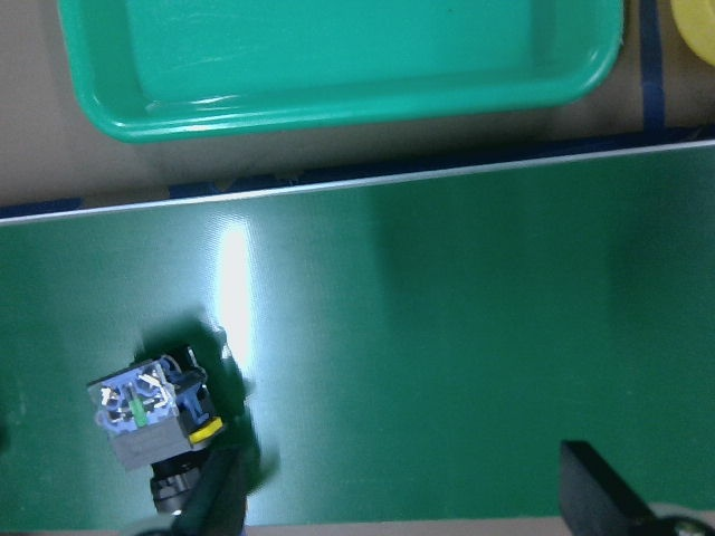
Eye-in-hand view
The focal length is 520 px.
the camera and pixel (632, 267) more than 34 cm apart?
No
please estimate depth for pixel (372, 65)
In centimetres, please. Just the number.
25.3
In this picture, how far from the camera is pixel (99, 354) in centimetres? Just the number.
22.8
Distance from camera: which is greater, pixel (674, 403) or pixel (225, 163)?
pixel (225, 163)
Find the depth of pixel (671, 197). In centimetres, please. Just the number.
19.1
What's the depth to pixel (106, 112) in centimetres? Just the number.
24.8
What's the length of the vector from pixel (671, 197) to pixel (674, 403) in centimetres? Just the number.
8.3
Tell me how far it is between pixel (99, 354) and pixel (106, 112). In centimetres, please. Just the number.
11.5
